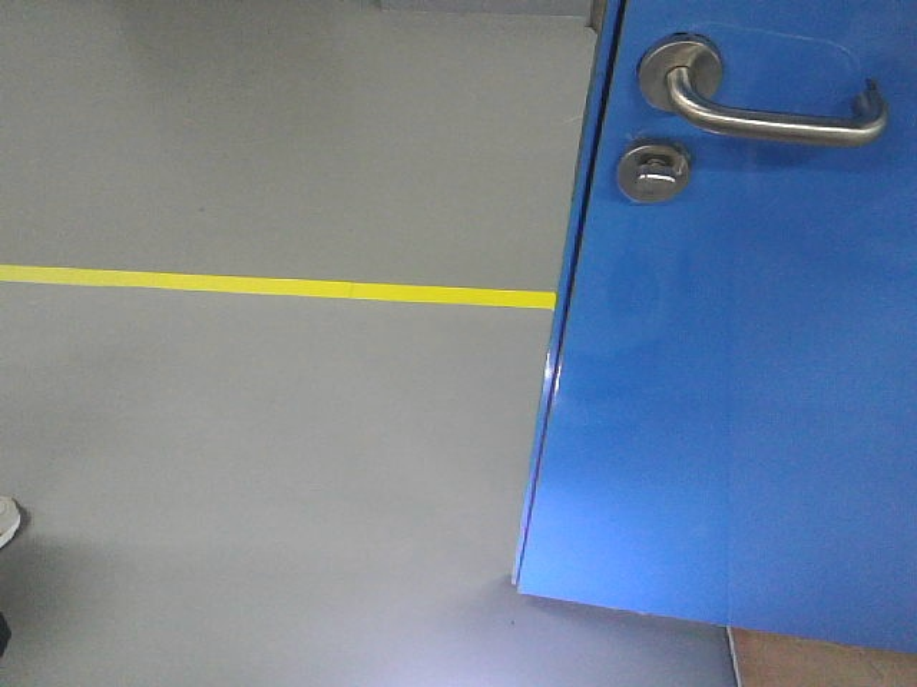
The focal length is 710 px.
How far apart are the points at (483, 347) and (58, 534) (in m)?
0.95
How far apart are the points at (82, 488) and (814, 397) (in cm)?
135.9
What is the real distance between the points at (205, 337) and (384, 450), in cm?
55.1
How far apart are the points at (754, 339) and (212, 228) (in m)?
1.59
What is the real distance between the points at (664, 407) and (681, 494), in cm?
20.0
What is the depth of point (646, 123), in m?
0.52
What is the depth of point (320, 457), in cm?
146.0
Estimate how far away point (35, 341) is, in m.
1.67
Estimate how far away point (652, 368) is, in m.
0.72
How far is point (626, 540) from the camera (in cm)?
102.9
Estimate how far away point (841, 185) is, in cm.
52.7
